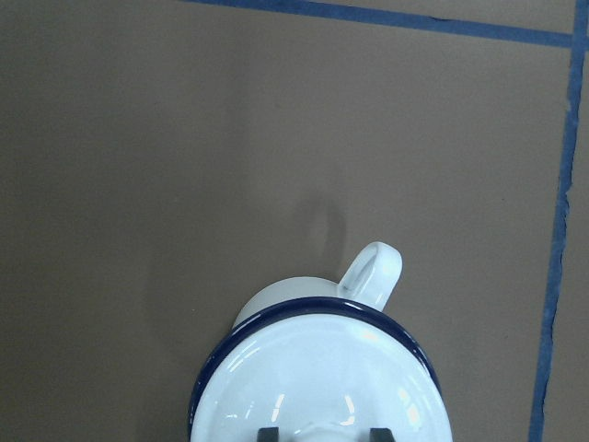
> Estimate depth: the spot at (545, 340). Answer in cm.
Approximately 28.5 centimeters
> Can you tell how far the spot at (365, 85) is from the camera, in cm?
Approximately 28.2 centimeters
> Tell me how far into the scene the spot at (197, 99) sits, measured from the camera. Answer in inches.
Approximately 11.0 inches
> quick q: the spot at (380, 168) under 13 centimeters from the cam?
No
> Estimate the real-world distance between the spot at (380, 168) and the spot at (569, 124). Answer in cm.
Approximately 13.0 centimeters
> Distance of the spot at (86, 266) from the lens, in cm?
Approximately 27.8 centimeters
